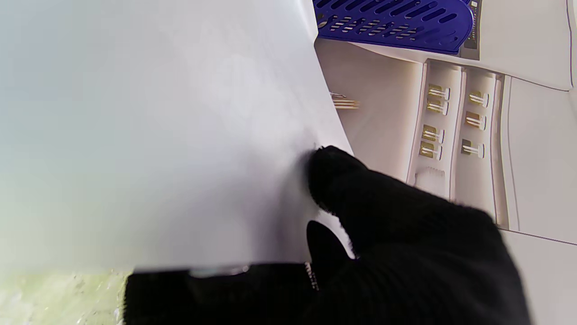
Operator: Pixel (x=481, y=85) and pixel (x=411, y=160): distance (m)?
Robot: 0.385
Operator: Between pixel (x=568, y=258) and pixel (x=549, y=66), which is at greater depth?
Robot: pixel (x=549, y=66)
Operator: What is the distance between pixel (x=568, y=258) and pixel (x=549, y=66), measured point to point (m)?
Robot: 0.608
